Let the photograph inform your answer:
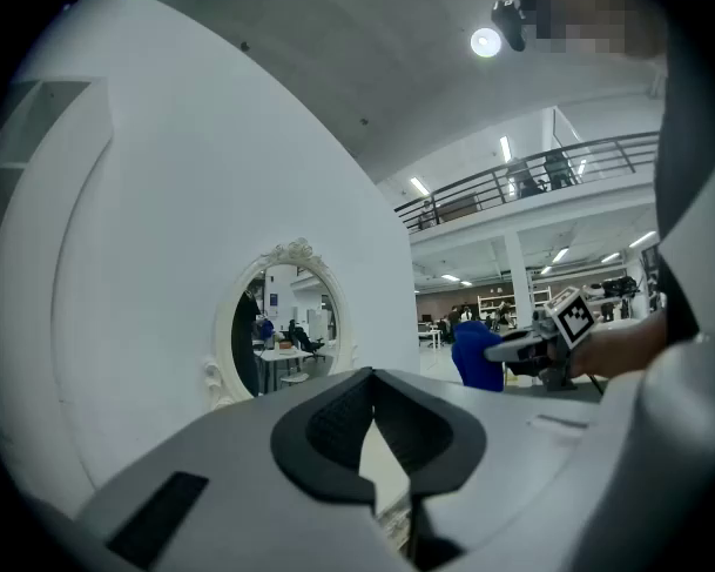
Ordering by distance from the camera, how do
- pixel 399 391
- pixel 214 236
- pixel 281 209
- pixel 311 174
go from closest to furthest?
1. pixel 399 391
2. pixel 214 236
3. pixel 281 209
4. pixel 311 174

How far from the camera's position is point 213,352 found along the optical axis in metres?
0.454

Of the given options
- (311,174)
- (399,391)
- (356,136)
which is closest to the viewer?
(399,391)

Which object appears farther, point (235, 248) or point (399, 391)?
point (235, 248)

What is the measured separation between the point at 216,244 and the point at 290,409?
2.164 feet

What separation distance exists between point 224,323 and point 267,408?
566 millimetres

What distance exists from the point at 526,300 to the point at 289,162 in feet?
10.581

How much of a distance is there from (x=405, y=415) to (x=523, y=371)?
1.028 feet

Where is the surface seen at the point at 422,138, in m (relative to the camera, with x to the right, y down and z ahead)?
(1.477, -3.489, 3.266)

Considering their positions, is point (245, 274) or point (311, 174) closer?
point (245, 274)

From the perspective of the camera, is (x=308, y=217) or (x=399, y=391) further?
(x=308, y=217)

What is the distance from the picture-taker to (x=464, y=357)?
271 millimetres

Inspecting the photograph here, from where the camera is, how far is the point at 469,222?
2608 mm

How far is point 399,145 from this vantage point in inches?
140.31

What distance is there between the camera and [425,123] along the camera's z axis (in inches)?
115.10

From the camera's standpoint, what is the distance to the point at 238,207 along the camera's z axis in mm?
564

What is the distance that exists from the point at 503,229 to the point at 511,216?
0.262 meters

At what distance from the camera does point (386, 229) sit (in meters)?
1.265

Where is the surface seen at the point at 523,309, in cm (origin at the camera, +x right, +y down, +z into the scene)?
(247.5, 36.9, 204.0)

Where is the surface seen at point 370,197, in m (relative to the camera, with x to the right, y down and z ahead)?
(0.088, -0.631, 1.184)

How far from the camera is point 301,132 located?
79.9cm

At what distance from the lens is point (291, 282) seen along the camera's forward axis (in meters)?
0.714

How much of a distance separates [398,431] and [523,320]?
3.165m
